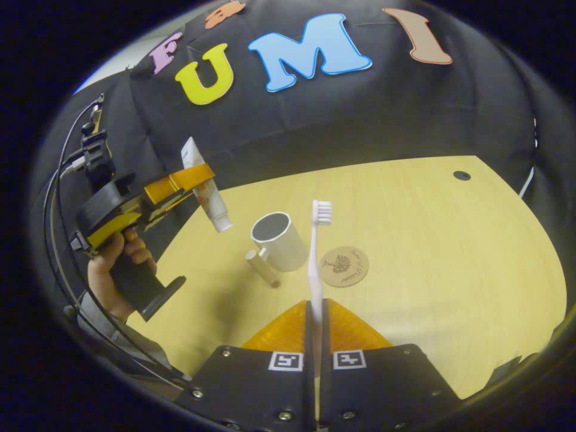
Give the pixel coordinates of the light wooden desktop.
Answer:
[441, 258]

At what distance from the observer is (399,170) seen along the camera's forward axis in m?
0.511

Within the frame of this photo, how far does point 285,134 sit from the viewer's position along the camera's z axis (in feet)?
1.992

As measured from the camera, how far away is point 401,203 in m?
0.399

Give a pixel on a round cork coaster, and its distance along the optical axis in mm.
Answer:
(344, 266), 324 mm

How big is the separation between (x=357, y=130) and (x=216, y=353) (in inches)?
24.75

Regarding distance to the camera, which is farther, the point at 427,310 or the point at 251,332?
the point at 251,332

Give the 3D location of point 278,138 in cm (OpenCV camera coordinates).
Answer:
(-4.2, -30.4, 62.9)

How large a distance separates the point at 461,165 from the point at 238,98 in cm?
80.3

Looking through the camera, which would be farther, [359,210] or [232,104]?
[232,104]

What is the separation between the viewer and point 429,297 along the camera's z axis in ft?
0.686

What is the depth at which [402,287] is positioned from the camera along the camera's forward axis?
0.246m

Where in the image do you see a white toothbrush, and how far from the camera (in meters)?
(315, 285), 0.139 meters

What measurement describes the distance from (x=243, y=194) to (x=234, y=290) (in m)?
0.464

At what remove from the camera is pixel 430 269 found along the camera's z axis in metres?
0.246

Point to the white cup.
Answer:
(278,240)

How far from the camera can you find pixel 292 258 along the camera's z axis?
0.345 metres

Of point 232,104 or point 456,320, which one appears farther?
point 232,104

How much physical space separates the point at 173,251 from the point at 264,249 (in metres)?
0.469

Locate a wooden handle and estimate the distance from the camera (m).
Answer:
(262, 267), 0.299 m

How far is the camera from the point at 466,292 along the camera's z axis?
0.178 m

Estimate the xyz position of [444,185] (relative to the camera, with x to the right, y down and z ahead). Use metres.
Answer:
(0.406, -0.097, 0.380)
